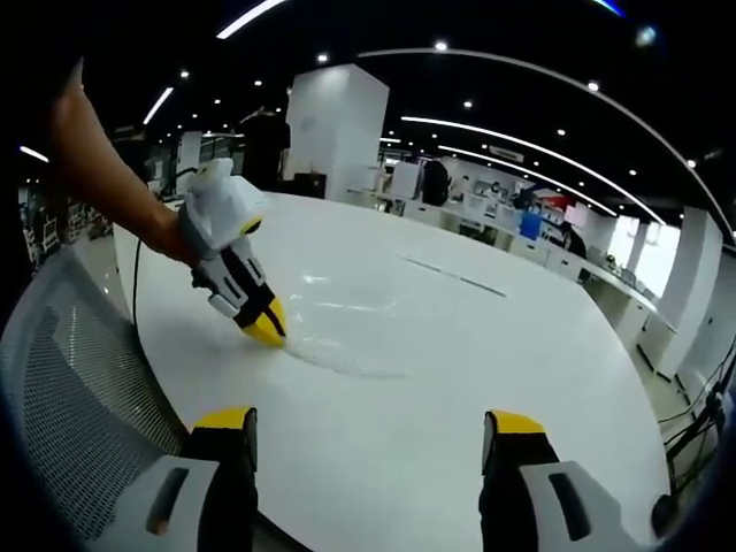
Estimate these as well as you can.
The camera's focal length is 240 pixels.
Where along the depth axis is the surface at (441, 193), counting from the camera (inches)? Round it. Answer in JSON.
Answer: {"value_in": 84}
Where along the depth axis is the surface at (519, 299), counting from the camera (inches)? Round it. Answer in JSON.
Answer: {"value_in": 21}
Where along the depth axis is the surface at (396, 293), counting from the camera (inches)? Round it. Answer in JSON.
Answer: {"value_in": 18}
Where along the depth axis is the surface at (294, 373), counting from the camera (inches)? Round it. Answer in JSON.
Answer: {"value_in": 10}
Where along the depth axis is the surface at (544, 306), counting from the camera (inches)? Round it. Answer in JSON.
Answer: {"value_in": 21}
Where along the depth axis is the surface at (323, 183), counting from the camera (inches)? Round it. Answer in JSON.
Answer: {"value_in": 93}
